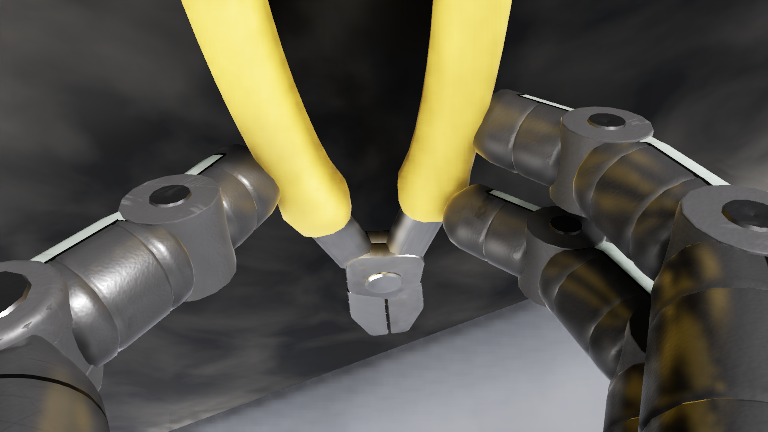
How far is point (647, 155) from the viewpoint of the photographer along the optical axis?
0.291 feet

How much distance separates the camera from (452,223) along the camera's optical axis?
0.127m

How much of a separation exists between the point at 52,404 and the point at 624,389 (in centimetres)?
7.7

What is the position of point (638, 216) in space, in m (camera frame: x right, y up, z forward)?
(0.039, 0.000, 0.084)

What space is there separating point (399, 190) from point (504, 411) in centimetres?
17.8

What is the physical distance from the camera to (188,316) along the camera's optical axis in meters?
0.251

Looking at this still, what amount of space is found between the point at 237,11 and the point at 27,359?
0.189 feet

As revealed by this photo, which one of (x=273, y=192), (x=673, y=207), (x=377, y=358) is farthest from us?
(x=377, y=358)

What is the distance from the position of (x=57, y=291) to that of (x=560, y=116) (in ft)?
0.296

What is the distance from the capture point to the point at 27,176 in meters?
0.167

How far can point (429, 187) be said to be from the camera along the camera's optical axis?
0.128 m

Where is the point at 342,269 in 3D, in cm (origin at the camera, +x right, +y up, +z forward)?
(-1.7, -2.2, 23.0)

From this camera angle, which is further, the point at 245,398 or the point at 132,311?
the point at 245,398

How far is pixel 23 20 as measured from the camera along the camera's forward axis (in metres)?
0.125

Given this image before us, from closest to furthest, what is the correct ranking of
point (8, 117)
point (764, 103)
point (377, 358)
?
point (8, 117) → point (764, 103) → point (377, 358)

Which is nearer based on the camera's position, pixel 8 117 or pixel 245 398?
pixel 8 117

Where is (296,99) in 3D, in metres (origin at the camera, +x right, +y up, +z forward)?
(-0.017, 0.023, 0.109)

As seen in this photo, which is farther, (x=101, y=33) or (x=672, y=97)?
(x=672, y=97)

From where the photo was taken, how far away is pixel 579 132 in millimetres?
98

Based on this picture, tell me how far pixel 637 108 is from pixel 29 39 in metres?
0.166

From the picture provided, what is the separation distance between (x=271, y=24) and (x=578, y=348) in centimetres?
22.4

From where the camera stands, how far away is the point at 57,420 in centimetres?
6.3

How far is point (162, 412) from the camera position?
35.6cm
